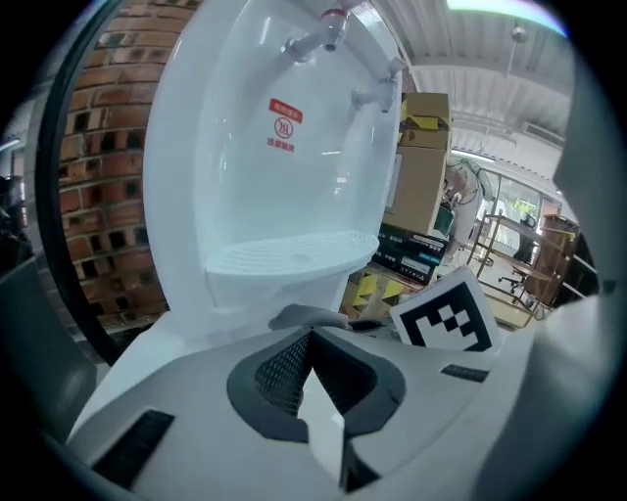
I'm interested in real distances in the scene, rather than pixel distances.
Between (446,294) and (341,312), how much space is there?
1.703ft

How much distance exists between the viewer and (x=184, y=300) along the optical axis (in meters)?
0.07

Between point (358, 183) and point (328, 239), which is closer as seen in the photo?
point (328, 239)

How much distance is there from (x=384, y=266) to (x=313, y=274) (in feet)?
1.51

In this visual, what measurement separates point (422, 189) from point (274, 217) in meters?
0.37

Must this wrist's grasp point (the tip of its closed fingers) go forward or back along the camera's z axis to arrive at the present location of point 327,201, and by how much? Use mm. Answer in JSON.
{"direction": "forward", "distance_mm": 62}

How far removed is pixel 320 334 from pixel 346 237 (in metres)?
0.13

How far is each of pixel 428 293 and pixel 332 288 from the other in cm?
21.0

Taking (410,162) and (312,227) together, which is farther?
(410,162)

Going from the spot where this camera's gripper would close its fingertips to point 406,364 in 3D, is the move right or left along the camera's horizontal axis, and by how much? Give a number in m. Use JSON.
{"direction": "right", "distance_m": 0.034}

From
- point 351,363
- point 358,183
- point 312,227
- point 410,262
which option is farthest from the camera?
point 410,262

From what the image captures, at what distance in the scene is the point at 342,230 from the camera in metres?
0.21

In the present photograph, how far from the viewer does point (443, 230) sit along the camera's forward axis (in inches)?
54.98

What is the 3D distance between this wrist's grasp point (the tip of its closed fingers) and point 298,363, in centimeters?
4.0

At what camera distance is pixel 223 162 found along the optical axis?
0.08 m

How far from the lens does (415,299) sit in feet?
0.32

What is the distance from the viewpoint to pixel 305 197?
5.71 inches

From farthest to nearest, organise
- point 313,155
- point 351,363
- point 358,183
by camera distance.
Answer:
point 358,183
point 313,155
point 351,363

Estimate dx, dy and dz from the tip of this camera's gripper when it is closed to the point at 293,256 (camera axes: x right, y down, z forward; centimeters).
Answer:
(-2.4, -4.7, 0.2)

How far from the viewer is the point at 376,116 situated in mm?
172

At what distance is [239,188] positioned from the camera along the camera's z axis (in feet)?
0.32

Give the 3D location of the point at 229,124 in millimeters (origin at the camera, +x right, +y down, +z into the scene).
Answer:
(-57, -84, 74)

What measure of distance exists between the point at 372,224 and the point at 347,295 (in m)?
0.35

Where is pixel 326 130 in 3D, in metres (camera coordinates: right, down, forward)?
(0.013, -0.126, 0.133)

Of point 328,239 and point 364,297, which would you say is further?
point 364,297

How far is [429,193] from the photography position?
0.29 meters

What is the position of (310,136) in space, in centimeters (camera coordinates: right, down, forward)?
(-0.4, -10.8, 12.2)
